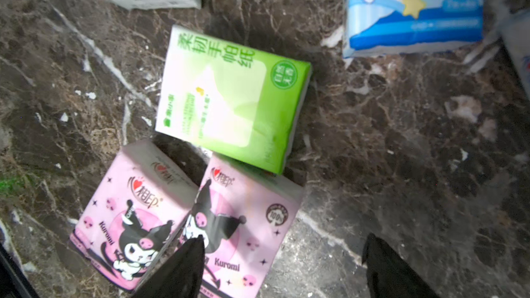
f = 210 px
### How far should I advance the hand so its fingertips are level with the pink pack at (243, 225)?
Around 0.013 metres forward.

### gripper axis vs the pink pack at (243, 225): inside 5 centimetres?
yes

